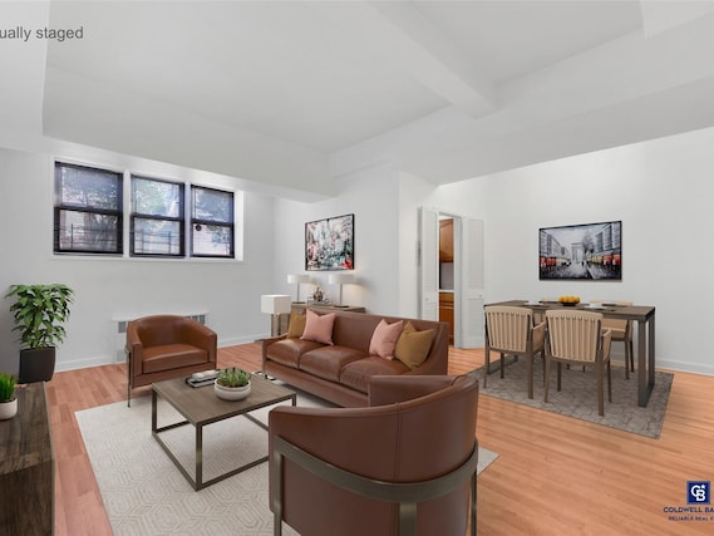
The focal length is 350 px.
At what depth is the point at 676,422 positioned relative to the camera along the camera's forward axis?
3047 millimetres

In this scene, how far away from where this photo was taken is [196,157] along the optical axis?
4.24 meters

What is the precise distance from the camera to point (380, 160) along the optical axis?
16.3ft

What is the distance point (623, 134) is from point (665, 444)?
9.39 ft

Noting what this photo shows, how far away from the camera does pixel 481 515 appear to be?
6.28 ft

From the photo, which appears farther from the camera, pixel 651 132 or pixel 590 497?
pixel 651 132

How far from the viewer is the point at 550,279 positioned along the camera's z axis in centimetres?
570

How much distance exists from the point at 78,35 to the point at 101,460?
3302 mm

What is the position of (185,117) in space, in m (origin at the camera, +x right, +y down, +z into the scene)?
(-2.08, -1.82, 4.14)

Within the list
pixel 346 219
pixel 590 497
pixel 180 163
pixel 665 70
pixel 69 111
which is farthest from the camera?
pixel 346 219

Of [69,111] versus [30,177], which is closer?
[69,111]

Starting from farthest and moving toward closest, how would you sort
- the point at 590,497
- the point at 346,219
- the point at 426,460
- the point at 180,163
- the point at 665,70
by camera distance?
the point at 346,219
the point at 180,163
the point at 665,70
the point at 590,497
the point at 426,460

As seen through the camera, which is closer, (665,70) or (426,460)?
(426,460)

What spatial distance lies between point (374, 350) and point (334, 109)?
2884 mm

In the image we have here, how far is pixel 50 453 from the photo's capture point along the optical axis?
1.65 m

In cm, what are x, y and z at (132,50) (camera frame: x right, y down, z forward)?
(-196, -189, 299)

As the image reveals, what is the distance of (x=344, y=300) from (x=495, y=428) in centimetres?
312

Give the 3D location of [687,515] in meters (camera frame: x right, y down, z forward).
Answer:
(1.82, 1.36, 1.93)

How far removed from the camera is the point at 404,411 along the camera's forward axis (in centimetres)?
122

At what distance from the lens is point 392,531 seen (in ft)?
4.02

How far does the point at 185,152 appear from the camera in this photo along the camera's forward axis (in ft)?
13.6

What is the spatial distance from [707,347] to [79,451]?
6727 millimetres

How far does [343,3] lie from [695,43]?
2.69m
